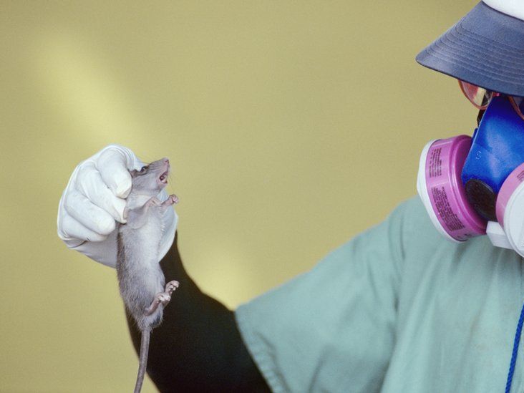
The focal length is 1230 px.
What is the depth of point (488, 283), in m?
1.231
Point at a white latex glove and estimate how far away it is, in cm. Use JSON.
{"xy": [102, 205], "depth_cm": 112.0}
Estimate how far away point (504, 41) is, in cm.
110.2
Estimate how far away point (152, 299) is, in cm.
112.1
